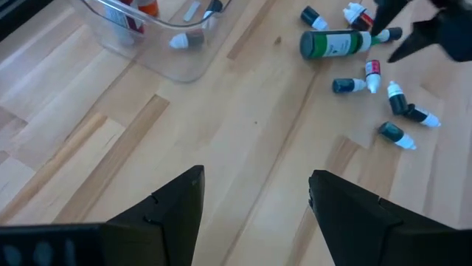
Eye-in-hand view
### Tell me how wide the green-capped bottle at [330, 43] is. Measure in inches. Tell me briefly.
The estimated width of the green-capped bottle at [330, 43] is 1.3 inches.

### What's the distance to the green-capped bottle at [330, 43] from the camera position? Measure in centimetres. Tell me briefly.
The z-distance from the camera to the green-capped bottle at [330, 43] is 31.5 centimetres.

